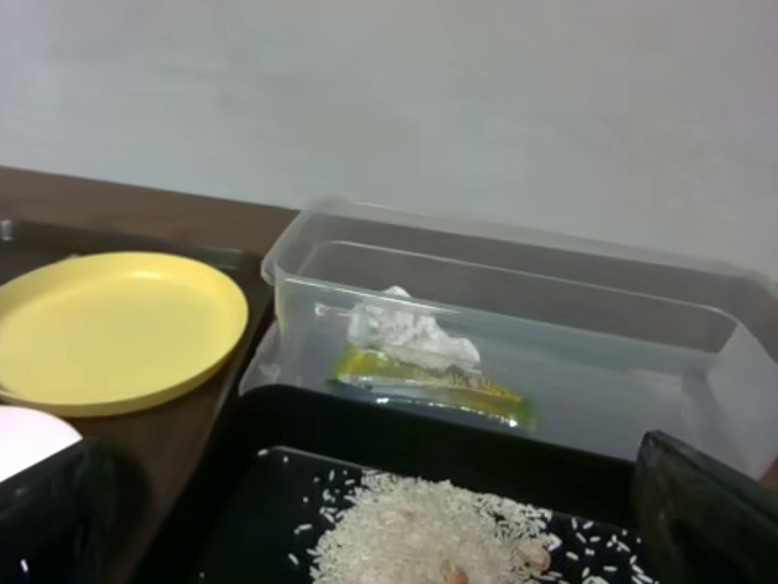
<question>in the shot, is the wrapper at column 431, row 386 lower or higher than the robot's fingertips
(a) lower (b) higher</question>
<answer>b</answer>
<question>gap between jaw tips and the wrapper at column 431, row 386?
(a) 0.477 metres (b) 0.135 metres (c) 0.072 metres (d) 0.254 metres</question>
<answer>d</answer>
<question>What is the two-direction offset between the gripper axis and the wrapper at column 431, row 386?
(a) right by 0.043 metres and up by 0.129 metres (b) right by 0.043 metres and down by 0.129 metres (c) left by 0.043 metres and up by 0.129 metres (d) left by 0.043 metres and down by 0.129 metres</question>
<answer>b</answer>
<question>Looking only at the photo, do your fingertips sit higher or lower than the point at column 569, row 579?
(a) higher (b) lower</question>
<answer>a</answer>
